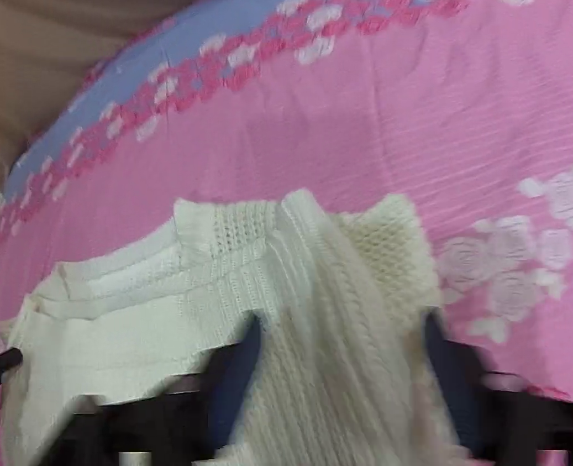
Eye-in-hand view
farthest of the spot at pixel [161, 428] and the spot at pixel [334, 99]: spot at pixel [334, 99]
the spot at pixel [161, 428] / the spot at pixel [330, 199] distance (inches): 6.2
farther from viewpoint the spot at pixel [330, 65] vs the spot at pixel [188, 14]: spot at pixel [188, 14]
the spot at pixel [334, 24] depth beyond the spot at pixel [330, 199] (inches): 2.6
the spot at pixel [78, 149] depth value (inches): 16.3
the spot at pixel [334, 99] → the spot at pixel [188, 14] length (inches): 14.7
